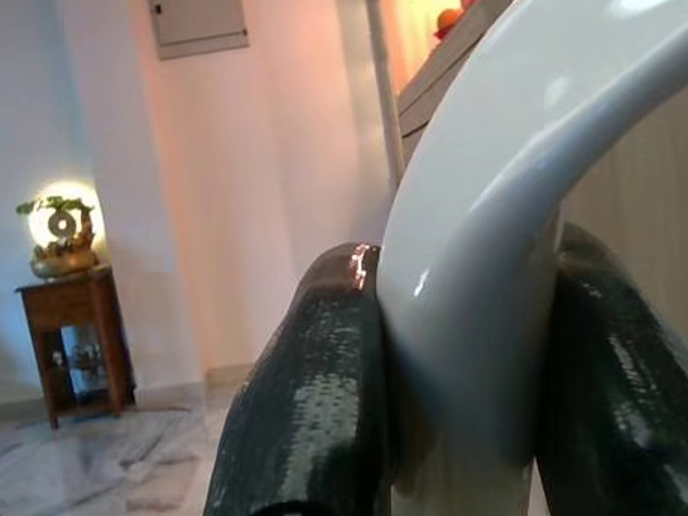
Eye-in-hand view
(1) The surface at [373, 278] is how far from the camera?
(1) 75mm
(2) 127mm
(3) 215mm
Solution: 1
(2) At what distance from the camera does the surface at [487, 65] appear?
(1) 33mm
(2) 17mm
(3) 66mm
Solution: 3
(3) What's the z-distance of the surface at [408, 369] from the camera?
(1) 139mm
(2) 69mm
(3) 34mm
(4) 17mm
Solution: 2
(4) Now find how far the surface at [448, 258] is from the surface at [408, 369].
(1) 15mm
(2) 31mm
Solution: 1
(5) Less than 200mm from the camera: is that where the surface at [403, 338] is?
(1) No
(2) Yes
Solution: 2
(6) what depth is the surface at [394, 341] at
(1) 150mm
(2) 68mm
Solution: 2
(7) Can you estimate how far the surface at [373, 278] is from the surface at [394, 341]?
Solution: 10mm
